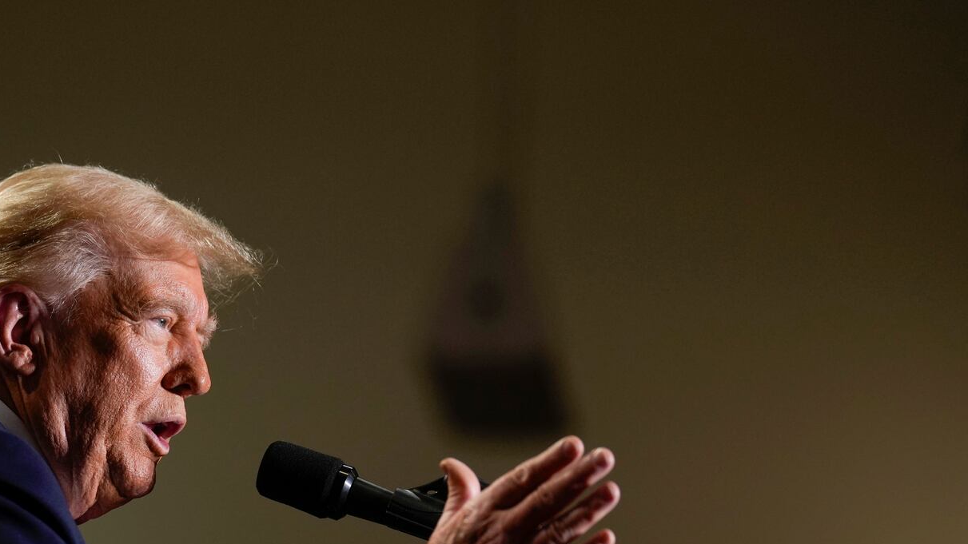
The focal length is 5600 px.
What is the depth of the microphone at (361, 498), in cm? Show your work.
Edge pixels: (257, 469), (442, 512)
True size across the view ≈ 12.8 cm
Size in the image = √((442 - 257)² + (512 - 469)²) = 190 px
Distance = focal length × true size / size in the image = 5600 × 12.8 / 190 = 377.3 cm
